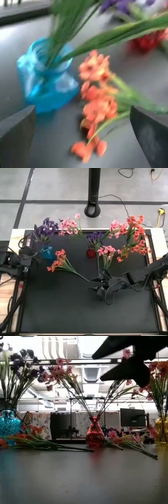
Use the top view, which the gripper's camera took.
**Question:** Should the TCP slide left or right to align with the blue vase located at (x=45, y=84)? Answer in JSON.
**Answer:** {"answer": "left"}

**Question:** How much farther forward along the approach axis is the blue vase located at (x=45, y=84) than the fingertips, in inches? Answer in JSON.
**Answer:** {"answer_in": 2.9}

